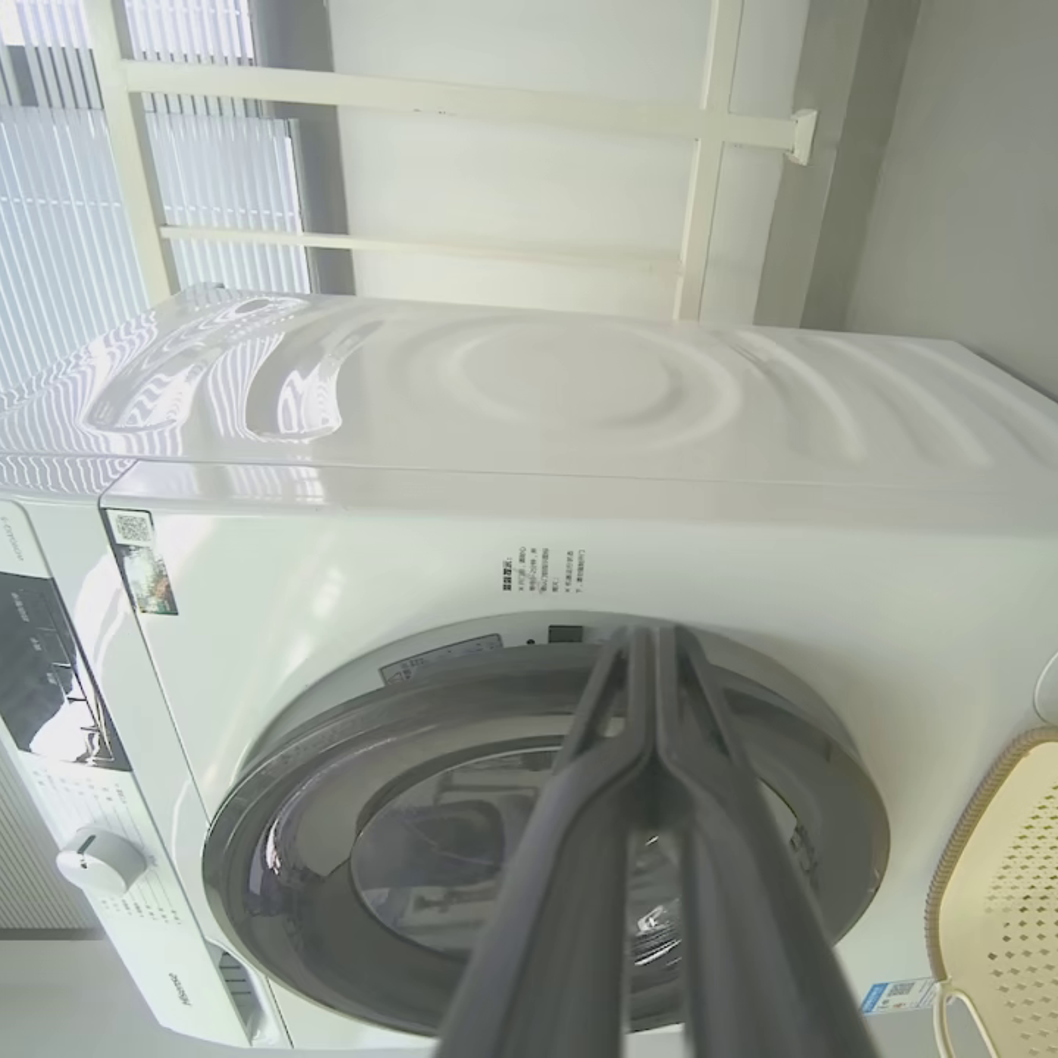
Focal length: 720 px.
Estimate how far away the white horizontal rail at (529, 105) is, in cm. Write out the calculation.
Physical span ≈ 98.5 cm
Opposite edges: (123, 68), (799, 130)
Apparent span = √((799 − 123)² + (130 − 68)²) = 679 px
Distance = focal length × physical span ÷ apparent span = 720 × 98.5 ÷ 679 = 104.4 cm
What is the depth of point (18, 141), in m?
1.128
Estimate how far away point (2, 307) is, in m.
1.255
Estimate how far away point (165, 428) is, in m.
0.428
